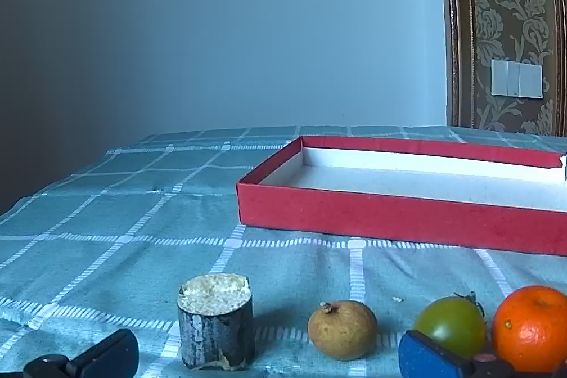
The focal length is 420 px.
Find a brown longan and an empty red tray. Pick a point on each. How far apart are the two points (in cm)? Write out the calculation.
Brown longan: pixel (341, 329), depth ≈ 17.1 cm
Empty red tray: pixel (439, 225), depth ≈ 27.0 cm
Gap across the image ≈ 9.7 cm
Depth gap = 27.0 − 17.1 = 9.9 cm
Distance = √(gap across the image² + depth gap²) = √(9.7² + 9.9²) = 13.9 cm
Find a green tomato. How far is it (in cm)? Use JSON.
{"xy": [450, 326], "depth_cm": 15.4}
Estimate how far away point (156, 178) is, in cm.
46.8
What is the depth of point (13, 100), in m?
0.824
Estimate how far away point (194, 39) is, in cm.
83.5
